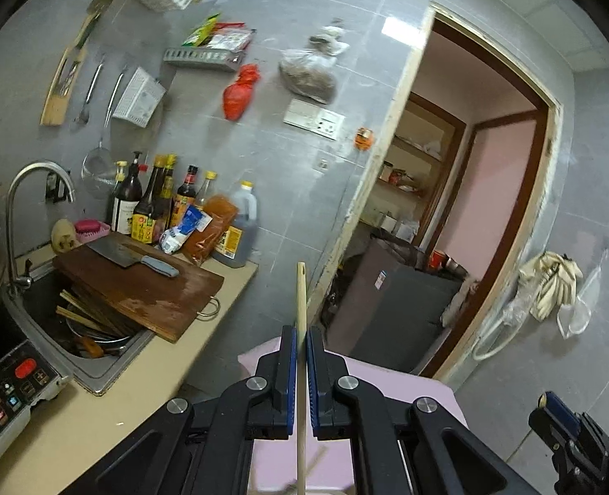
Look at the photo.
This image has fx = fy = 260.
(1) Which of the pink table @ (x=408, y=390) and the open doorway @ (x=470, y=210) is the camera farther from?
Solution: the open doorway
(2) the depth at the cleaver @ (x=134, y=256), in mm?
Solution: 522 mm
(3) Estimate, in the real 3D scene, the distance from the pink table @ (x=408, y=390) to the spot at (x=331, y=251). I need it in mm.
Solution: 485 mm
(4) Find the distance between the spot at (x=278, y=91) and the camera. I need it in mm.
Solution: 691 mm
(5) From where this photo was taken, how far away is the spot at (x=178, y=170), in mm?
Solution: 768 mm
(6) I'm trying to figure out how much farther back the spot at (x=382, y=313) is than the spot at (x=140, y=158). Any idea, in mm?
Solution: 653 mm
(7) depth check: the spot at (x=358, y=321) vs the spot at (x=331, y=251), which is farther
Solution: the spot at (x=358, y=321)
